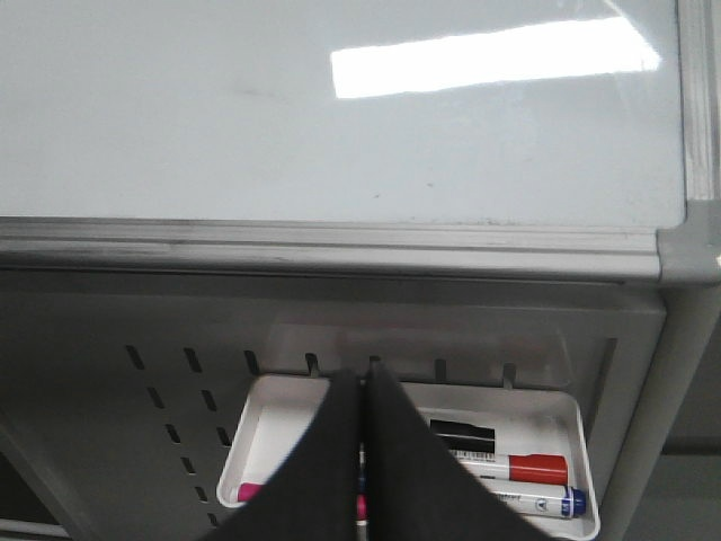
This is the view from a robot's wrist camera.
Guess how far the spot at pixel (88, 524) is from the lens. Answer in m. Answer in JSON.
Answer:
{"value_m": 0.55}
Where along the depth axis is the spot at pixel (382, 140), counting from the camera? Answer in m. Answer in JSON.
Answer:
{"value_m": 0.24}
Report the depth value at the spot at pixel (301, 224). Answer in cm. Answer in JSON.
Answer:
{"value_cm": 24}
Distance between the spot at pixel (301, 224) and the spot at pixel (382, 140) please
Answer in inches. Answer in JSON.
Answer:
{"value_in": 2}
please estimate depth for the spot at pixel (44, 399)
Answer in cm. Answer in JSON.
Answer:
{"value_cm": 41}
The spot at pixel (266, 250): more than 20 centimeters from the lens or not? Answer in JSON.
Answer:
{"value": true}
